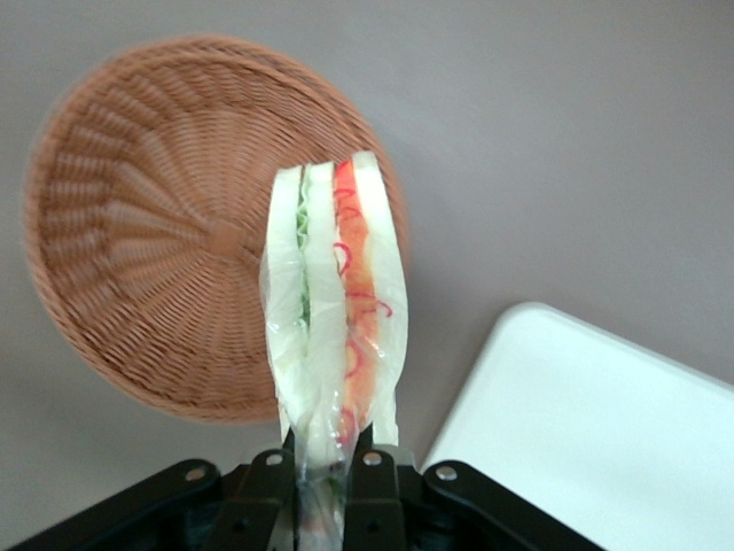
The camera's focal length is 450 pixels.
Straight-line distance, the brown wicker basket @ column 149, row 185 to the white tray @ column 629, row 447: 49.6 centimetres.
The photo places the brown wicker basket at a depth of 37.0 centimetres.
